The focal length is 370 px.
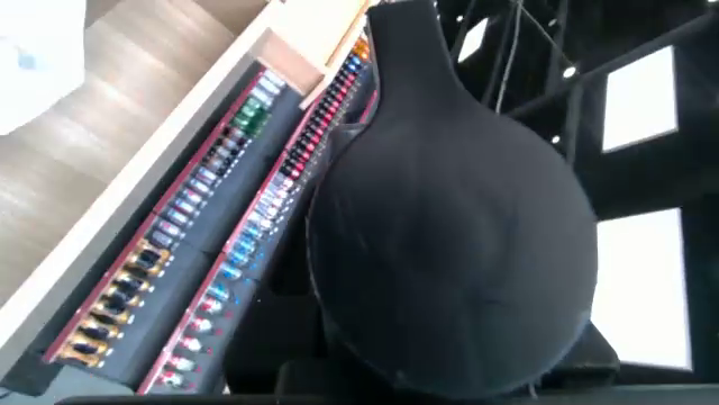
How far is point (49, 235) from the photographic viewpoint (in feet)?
1.861

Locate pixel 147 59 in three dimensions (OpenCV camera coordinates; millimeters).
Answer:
(-416, -283, 730)

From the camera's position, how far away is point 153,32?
2.463ft

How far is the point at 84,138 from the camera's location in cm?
63.1

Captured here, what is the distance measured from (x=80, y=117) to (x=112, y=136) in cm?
5.7

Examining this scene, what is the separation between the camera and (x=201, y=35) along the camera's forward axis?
31.85 inches

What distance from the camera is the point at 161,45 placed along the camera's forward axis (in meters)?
0.752

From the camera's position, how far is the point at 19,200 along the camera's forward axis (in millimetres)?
559

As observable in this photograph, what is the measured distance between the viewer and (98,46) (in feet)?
2.245

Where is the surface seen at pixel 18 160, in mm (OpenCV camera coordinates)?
(-530, -63, 573)

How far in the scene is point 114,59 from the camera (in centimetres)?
69.6

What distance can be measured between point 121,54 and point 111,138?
7.09 inches

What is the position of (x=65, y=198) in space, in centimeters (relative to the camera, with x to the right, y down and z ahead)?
(-47.1, -0.3, 59.2)

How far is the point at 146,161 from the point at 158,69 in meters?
0.327

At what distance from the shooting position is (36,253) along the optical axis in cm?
55.2
